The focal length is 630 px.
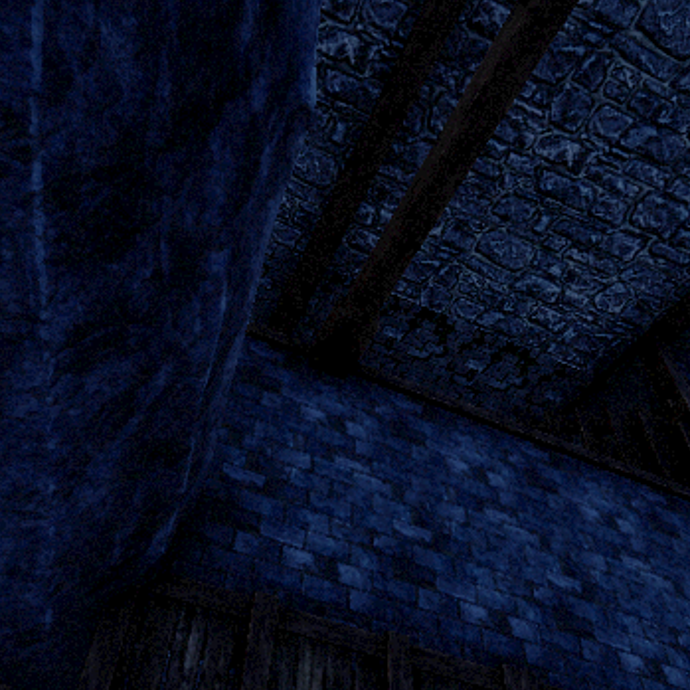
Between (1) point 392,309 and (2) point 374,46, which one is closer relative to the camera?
(2) point 374,46

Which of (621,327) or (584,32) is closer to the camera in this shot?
(584,32)

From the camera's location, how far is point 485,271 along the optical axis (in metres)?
9.54

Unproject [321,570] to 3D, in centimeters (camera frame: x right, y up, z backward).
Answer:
(-19, -168, -456)

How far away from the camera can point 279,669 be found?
3.86m

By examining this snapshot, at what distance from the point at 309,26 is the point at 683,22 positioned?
19.1 ft

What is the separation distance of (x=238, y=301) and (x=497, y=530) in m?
3.44

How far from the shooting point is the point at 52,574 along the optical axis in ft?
10.3

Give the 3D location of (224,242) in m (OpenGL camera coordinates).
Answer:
(-0.63, 0.51, -3.25)

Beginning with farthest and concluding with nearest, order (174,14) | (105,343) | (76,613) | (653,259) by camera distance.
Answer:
(653,259) > (76,613) > (105,343) > (174,14)

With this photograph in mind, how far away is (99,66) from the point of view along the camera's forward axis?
7.81ft

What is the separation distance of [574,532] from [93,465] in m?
4.75

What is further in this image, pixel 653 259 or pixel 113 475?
pixel 653 259

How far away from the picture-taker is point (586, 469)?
6.96 metres

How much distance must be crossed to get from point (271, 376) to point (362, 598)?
7.16 feet

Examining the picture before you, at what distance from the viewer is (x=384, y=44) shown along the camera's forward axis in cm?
769

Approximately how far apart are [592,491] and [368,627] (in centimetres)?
336

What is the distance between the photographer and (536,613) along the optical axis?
5197mm

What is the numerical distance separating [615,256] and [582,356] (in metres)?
1.81

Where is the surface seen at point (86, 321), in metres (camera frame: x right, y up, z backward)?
(-1.16, 0.10, -2.73)

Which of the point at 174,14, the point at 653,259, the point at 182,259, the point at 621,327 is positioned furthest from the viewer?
the point at 621,327

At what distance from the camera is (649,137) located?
27.3 feet

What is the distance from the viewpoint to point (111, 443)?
3133mm
